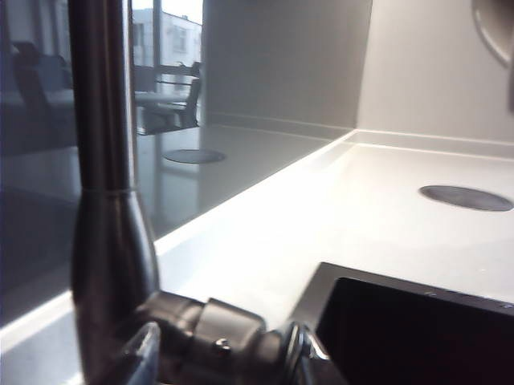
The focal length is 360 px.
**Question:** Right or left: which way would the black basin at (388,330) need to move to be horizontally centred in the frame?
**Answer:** left

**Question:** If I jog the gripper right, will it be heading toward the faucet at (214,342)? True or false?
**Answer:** false

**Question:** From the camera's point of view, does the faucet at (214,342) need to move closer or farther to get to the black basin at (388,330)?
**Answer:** farther

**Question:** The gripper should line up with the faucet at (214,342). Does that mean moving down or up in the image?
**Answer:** down

